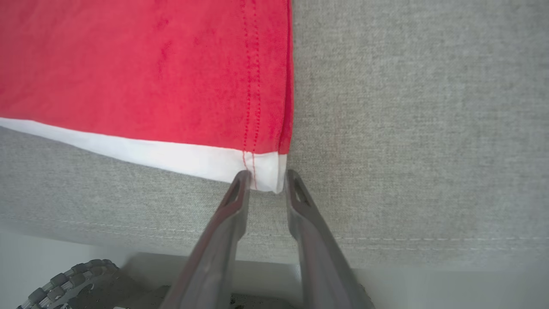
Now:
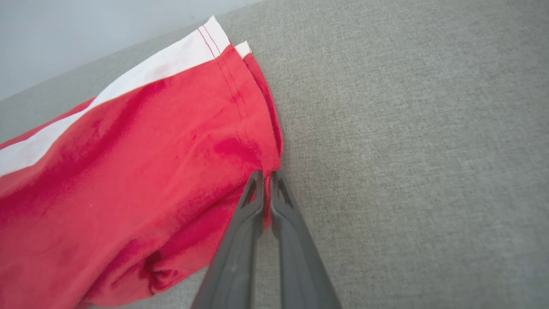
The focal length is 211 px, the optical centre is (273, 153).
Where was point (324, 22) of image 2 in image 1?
out of view
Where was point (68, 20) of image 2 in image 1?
out of view
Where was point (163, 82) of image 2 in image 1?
out of view
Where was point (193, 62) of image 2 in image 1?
out of view
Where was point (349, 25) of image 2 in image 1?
out of view
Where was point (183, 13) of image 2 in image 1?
out of view
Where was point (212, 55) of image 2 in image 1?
out of view
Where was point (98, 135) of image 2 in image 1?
out of view
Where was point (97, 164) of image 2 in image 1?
out of view
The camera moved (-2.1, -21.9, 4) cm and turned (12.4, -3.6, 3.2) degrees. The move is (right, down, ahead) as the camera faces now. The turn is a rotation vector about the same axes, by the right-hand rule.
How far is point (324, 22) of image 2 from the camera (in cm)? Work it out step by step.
In image 1: out of view, so can't triangulate
Depth by eye ≈ 17.3 cm
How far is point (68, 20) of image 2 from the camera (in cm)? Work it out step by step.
In image 1: out of view, so can't triangulate
Depth by eye ≈ 35.2 cm
